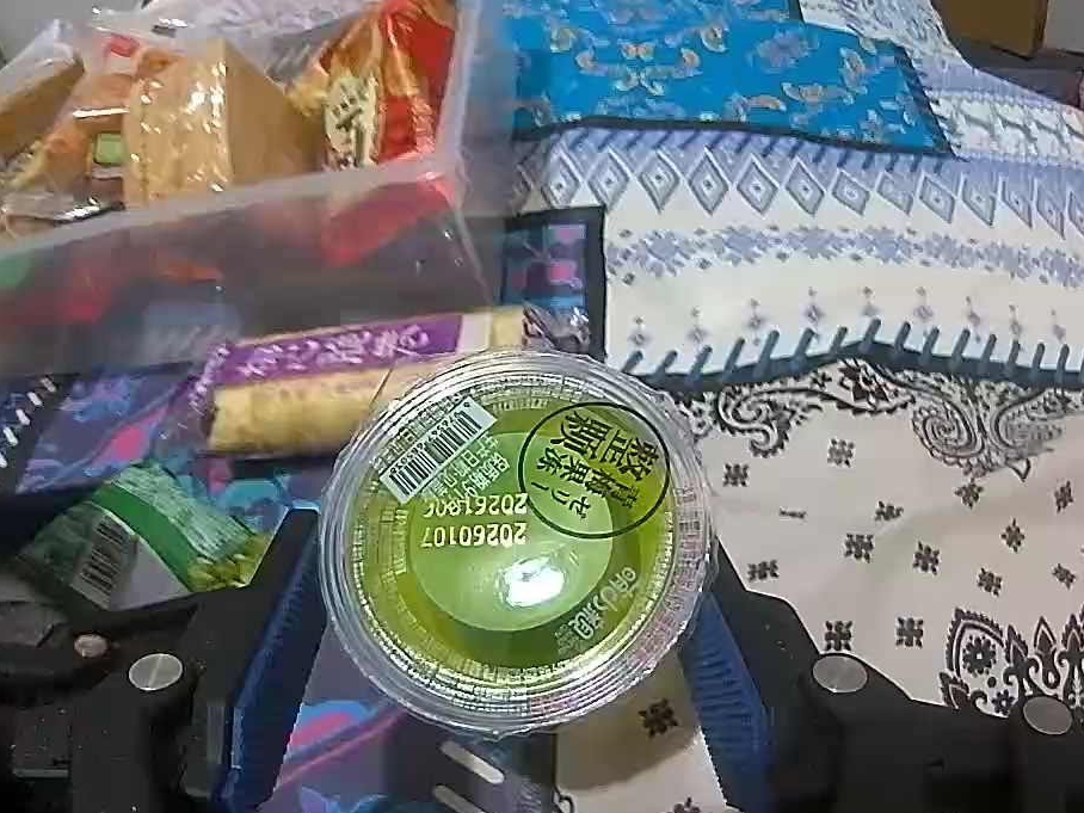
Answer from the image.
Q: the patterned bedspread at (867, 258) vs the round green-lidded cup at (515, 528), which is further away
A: I'd go with the patterned bedspread.
